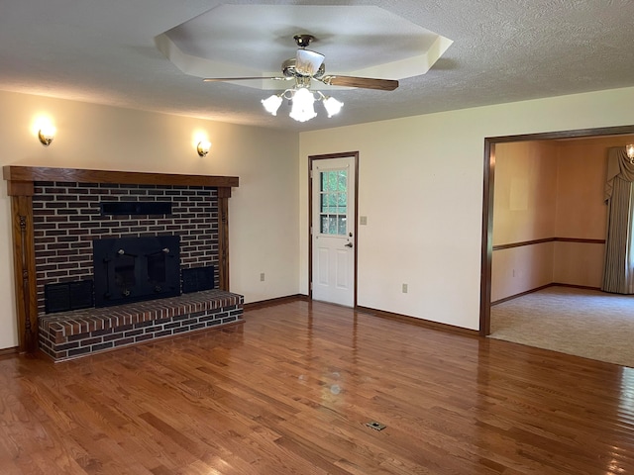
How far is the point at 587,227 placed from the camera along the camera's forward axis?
25.2 feet

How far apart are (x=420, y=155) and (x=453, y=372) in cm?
254

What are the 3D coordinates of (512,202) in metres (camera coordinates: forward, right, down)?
(6.74, 2.87, -0.52)

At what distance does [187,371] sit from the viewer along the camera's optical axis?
3.85 metres

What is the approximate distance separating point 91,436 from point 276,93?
297 centimetres

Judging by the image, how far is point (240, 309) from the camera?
212 inches

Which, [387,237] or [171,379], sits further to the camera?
[387,237]

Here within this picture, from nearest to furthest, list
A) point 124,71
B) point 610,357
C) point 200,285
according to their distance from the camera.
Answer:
point 124,71
point 610,357
point 200,285

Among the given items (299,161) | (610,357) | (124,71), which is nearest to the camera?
(124,71)

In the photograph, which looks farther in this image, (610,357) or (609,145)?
(609,145)

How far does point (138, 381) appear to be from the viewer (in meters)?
3.64

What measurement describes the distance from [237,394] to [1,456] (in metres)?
1.44

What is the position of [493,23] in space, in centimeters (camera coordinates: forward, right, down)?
(249, 96, -116)

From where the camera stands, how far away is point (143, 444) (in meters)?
2.71

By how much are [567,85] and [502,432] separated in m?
2.83

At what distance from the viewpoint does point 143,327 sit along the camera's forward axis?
4.57 metres

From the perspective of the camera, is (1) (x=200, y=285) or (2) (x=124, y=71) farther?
(1) (x=200, y=285)

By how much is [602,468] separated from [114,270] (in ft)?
14.6

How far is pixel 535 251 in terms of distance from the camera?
24.4 ft

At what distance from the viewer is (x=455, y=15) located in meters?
2.39

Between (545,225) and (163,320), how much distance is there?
6229mm

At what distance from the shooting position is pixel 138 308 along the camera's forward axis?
15.5 feet

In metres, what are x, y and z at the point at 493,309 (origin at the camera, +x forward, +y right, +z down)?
(6.15, 2.37, 0.96)
